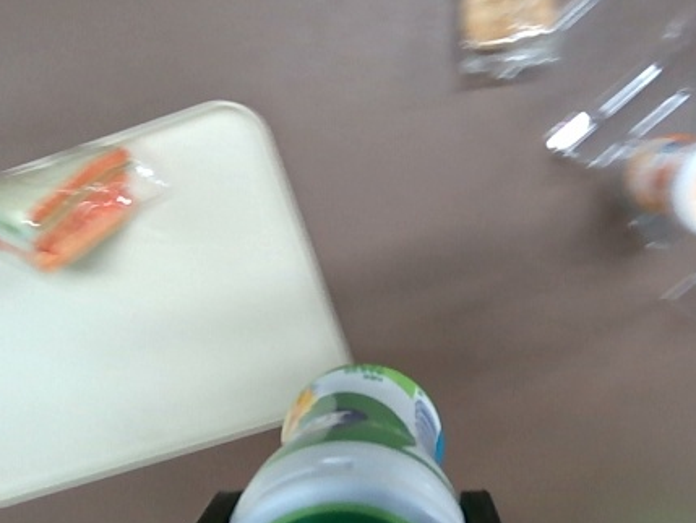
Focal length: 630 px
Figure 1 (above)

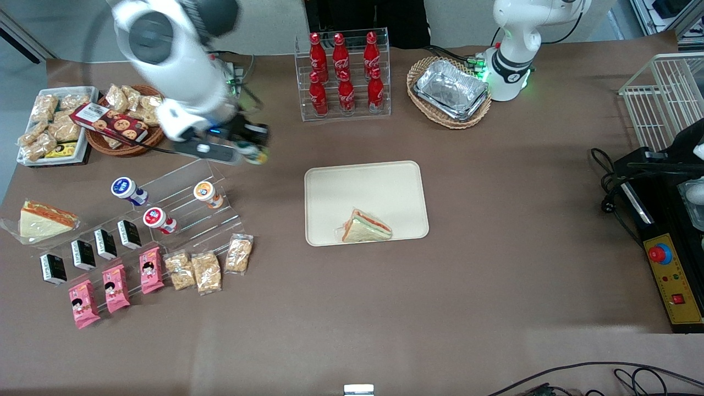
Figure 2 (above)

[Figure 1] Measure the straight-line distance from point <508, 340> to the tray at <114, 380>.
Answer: around 13.5 inches
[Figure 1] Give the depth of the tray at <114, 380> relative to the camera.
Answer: around 21.8 inches
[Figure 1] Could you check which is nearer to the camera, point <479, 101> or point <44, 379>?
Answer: point <479, 101>
